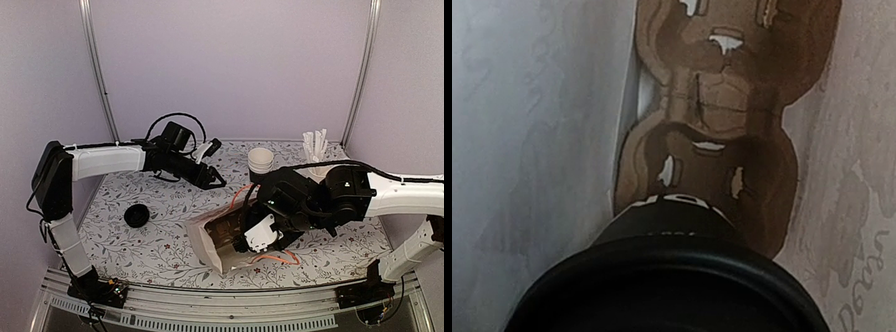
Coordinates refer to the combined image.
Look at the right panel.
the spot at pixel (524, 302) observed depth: 8.7 cm
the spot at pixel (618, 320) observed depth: 7.7 cm
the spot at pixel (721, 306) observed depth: 8.1 cm
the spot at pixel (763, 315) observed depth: 8.4 cm
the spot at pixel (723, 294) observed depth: 8.4 cm
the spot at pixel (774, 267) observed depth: 9.0 cm
